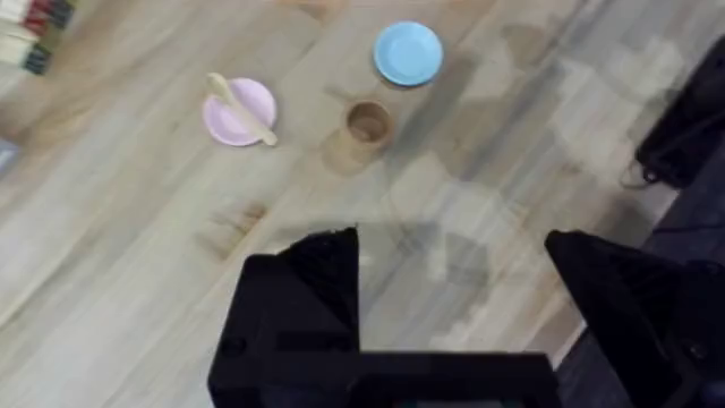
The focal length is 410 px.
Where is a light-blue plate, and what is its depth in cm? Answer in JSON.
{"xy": [408, 53], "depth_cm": 48.6}
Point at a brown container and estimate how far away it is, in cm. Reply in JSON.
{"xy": [363, 128], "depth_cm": 45.5}
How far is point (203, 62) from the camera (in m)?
0.482
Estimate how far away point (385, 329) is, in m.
0.445
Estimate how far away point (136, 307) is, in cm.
43.6
